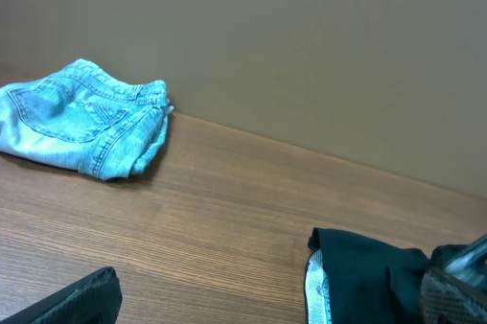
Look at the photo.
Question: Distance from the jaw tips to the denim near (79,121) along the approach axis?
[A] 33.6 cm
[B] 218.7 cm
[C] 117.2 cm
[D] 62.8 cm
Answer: [A] 33.6 cm

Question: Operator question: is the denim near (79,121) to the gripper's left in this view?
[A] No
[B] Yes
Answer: [B] Yes

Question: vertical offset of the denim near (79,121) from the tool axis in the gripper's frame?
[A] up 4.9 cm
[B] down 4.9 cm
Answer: [B] down 4.9 cm

